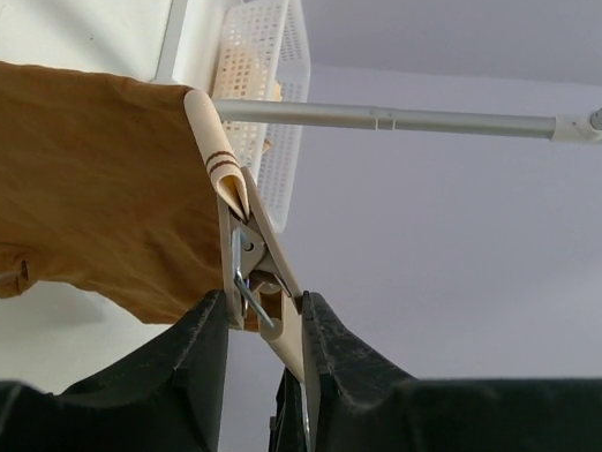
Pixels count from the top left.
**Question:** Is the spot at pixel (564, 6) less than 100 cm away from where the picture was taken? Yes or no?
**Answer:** Yes.

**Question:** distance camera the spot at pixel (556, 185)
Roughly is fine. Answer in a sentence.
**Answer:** The depth at the spot at pixel (556, 185) is 84 cm.

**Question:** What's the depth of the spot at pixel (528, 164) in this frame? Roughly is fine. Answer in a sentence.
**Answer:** Along the camera's viewing axis, the spot at pixel (528, 164) is 85 cm out.

